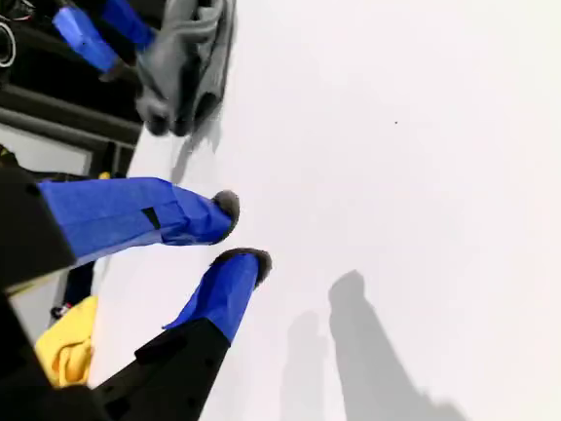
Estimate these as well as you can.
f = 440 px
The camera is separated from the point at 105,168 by 44.0 in.
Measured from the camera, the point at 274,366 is 7.0 in away.
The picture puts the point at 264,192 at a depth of 8.7 in.
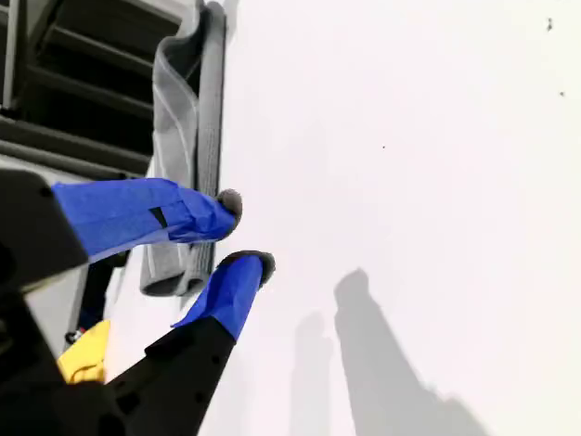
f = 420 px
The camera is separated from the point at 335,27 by 7.8 in.
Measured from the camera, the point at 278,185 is 8.5 in away.
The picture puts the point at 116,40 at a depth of 61.2 in.
